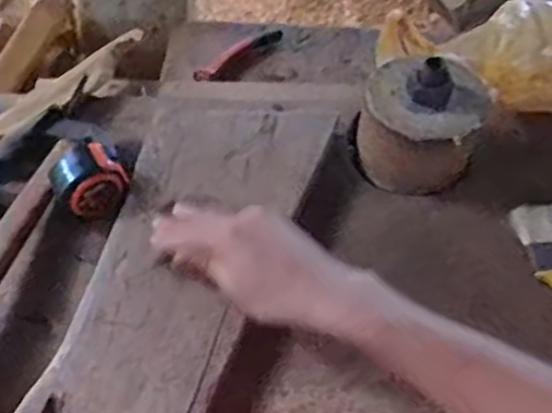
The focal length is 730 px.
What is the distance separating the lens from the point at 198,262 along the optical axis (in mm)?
577

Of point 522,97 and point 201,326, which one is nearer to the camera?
point 201,326

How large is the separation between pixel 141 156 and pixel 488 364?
357mm

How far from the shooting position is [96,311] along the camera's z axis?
0.57m

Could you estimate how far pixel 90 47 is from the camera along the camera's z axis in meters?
1.06

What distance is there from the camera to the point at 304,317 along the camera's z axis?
53.1cm

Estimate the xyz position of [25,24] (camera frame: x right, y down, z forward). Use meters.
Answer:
(-0.291, -0.214, 0.834)

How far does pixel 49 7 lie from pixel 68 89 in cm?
16.6

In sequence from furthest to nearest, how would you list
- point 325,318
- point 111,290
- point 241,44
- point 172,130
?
point 241,44
point 172,130
point 111,290
point 325,318

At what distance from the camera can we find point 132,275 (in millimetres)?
599

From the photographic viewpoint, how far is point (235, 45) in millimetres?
930

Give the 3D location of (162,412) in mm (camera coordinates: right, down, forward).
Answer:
(-84, 153, 533)

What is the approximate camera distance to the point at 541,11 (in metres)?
0.73

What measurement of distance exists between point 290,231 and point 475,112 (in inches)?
8.46

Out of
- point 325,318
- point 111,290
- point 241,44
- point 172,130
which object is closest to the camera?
point 325,318

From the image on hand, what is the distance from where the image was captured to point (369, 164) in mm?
705

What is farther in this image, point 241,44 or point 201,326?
point 241,44

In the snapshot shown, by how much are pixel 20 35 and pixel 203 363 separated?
494mm

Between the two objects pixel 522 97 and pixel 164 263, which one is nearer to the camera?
pixel 164 263

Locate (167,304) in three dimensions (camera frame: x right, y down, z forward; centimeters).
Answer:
(-8.6, 7.8, 57.6)

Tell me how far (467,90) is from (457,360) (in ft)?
0.88

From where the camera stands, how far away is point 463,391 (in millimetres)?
504

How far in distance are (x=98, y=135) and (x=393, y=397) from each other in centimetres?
36.1
